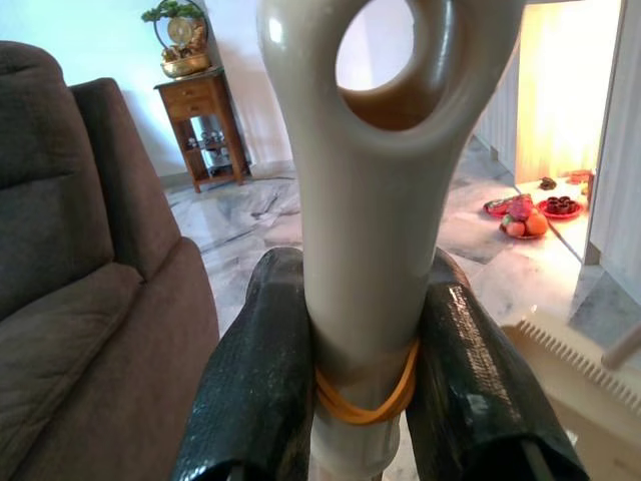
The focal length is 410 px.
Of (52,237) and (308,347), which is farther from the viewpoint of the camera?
(52,237)

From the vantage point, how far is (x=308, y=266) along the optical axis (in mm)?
64

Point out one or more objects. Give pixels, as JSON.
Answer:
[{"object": "beige brush handle", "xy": [366, 200]}]

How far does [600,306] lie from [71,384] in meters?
1.249

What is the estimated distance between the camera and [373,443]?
0.276ft

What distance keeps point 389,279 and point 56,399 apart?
2.046 feet

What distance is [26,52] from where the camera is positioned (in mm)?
726

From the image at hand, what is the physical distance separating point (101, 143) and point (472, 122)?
856 millimetres

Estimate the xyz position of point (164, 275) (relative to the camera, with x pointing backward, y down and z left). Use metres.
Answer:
(-0.841, 0.073, 0.330)

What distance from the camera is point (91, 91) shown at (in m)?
0.787

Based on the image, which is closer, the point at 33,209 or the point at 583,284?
the point at 33,209

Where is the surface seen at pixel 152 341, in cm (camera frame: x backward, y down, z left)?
(-76.7, 19.2, 32.4)

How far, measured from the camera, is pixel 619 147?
1040 mm

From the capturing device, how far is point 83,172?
747mm

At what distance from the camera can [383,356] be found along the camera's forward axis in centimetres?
6.8

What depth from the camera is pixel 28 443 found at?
0.476 meters

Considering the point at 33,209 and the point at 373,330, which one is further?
the point at 33,209

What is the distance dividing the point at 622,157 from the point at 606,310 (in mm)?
408
